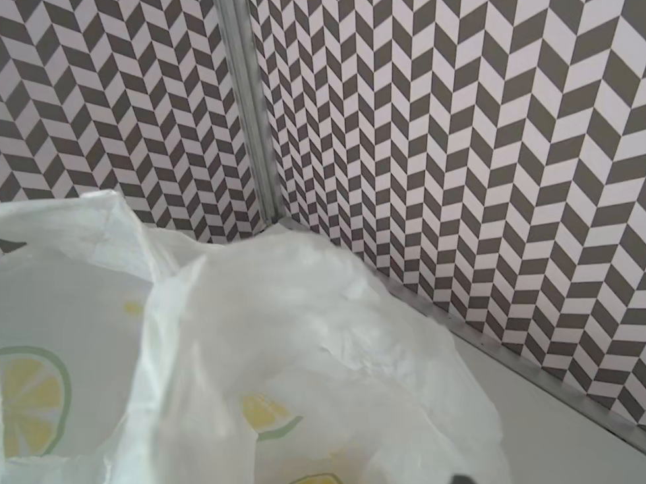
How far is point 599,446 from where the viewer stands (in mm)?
417

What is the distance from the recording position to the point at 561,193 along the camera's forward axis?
14.67 inches

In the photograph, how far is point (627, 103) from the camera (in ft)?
1.013

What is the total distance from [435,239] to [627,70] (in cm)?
23.7

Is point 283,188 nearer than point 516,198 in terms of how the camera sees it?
No

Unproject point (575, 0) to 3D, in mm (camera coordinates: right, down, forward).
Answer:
(164, -149, 301)

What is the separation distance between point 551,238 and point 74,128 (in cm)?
51.2

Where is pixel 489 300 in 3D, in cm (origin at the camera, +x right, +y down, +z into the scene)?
(17.5, 5.8, 48.6)

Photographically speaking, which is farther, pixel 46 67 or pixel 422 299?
pixel 422 299

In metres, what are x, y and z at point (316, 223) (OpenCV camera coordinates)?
(-0.011, -0.027, 0.690)

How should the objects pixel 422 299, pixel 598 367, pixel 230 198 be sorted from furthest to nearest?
pixel 230 198 → pixel 422 299 → pixel 598 367

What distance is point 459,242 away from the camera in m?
0.477

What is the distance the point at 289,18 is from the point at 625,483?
1.777 ft

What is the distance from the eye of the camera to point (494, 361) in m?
0.474

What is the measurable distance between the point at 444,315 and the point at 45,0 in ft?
1.773

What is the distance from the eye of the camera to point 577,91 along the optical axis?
1.074ft

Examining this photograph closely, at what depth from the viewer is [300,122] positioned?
0.595 m

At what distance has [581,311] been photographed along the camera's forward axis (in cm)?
41.2

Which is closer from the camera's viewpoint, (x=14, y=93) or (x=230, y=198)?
(x=14, y=93)

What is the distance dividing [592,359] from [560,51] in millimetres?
265

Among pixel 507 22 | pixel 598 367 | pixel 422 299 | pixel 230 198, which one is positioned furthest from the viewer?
pixel 230 198

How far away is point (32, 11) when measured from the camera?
42.4cm

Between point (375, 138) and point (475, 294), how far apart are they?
19.3cm
